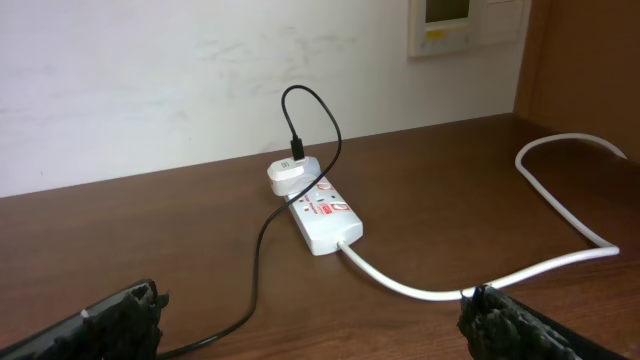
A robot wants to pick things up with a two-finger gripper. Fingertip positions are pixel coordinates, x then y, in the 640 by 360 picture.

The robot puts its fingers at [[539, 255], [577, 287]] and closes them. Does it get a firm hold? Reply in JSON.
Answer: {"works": true}

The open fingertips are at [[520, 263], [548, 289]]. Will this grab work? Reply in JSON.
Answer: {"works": true}

